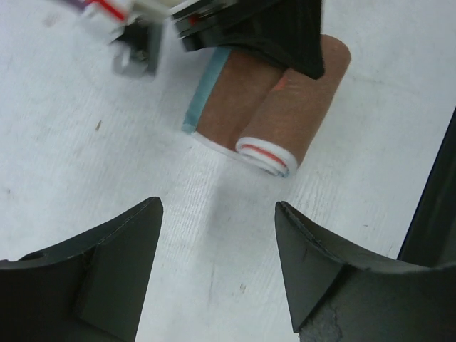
To be level with the rust-brown towel seen at (263,112), the gripper must still advance eleven centimetres.
The left-right offset of the rust-brown towel seen at (263,112) with respect to the end effector is four centimetres to the right.
